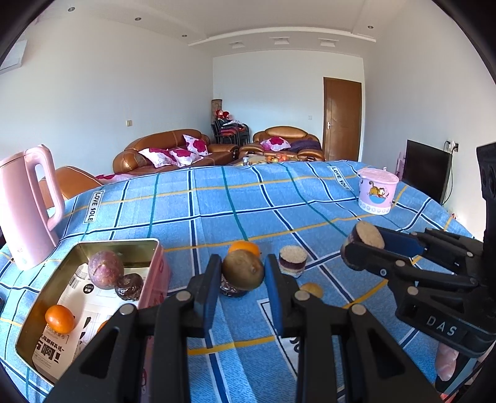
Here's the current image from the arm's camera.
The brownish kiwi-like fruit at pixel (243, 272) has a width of 2.7 cm.
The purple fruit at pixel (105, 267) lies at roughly 16.5 cm from the camera.
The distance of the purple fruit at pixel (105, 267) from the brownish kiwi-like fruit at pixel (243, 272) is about 16.5 cm.
